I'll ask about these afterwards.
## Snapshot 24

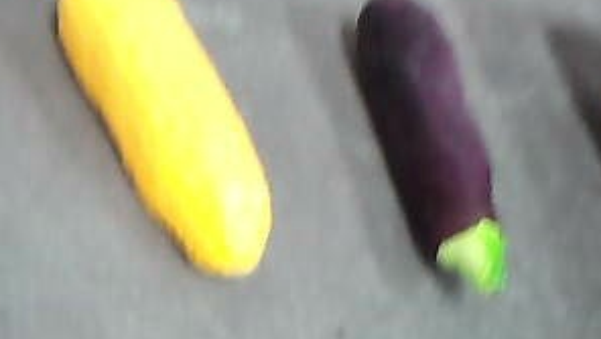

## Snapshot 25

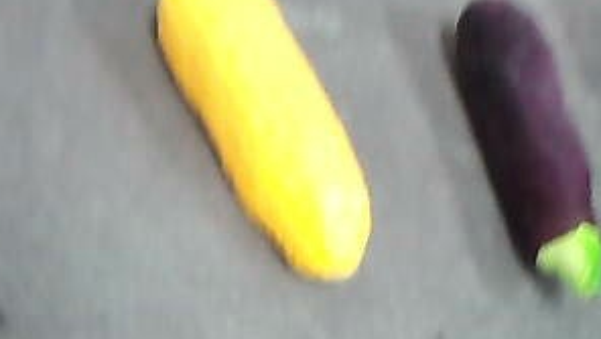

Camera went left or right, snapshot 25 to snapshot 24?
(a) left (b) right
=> b
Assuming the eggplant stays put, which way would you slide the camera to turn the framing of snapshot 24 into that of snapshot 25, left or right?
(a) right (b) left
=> b
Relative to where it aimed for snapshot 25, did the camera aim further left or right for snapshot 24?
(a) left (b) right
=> b
